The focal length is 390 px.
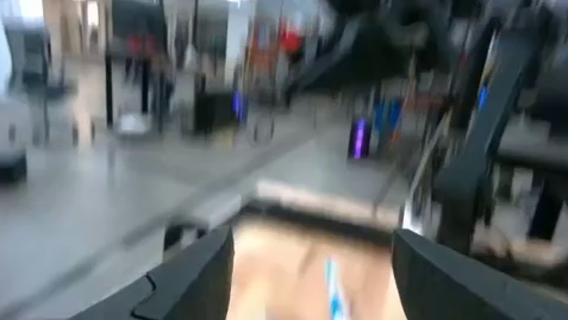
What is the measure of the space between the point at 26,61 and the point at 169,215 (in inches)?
97.83

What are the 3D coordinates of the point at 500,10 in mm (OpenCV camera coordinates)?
(279, -193, 504)

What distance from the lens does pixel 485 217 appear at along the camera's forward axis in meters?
0.599

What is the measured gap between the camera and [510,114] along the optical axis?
1.954ft

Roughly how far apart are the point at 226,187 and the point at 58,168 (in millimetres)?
1474

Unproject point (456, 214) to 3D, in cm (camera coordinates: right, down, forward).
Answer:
(27.3, 8.7, 60.9)

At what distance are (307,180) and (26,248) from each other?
230.8 centimetres

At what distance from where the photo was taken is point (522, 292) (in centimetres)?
6.8

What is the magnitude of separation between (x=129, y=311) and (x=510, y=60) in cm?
67.5

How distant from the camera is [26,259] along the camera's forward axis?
1962mm

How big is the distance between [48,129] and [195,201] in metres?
2.317

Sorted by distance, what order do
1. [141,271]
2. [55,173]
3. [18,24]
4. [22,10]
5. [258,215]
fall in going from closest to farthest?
[258,215] < [141,271] < [55,173] < [18,24] < [22,10]

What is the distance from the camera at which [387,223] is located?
74.5 cm

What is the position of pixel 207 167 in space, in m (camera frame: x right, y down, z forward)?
(-0.744, 0.072, 3.755)

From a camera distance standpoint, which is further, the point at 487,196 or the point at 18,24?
the point at 18,24

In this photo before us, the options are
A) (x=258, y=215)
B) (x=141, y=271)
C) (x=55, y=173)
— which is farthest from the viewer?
(x=55, y=173)

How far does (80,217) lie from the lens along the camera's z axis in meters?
2.494

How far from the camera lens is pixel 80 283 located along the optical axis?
182.0cm

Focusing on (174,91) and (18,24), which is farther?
(174,91)

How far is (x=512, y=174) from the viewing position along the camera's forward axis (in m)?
0.919

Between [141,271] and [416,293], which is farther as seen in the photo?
[141,271]

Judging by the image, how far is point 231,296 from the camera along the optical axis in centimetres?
48.5

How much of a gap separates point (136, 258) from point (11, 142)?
259.4cm
